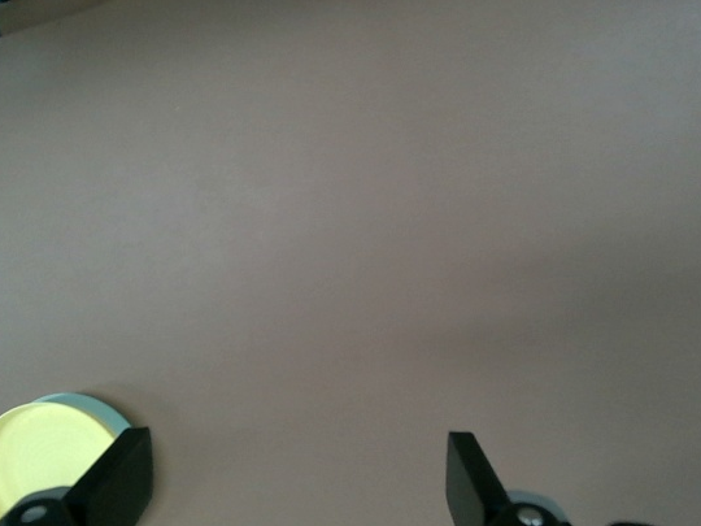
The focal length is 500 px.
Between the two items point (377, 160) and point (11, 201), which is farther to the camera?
point (11, 201)

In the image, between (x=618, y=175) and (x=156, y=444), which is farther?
(x=156, y=444)

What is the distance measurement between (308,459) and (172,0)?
0.522 meters

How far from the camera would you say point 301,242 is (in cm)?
53.9

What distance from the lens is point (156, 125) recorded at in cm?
54.1

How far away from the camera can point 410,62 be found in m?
0.512

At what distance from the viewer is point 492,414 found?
1.777 ft

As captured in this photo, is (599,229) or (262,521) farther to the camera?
(262,521)

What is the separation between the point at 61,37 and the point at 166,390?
16.16 inches

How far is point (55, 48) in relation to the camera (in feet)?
1.775

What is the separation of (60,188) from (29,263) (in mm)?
95

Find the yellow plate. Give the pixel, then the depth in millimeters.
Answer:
(30, 457), 573 millimeters

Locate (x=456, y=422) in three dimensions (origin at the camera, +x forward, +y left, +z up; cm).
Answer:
(54.6, -11.4, -17.3)

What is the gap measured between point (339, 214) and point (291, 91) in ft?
0.456

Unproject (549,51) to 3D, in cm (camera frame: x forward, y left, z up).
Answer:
(50.1, -19.9, 21.1)

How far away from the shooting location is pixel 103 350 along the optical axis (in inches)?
22.45

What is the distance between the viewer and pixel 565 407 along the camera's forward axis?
534 mm

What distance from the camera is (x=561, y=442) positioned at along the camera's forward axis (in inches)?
21.20
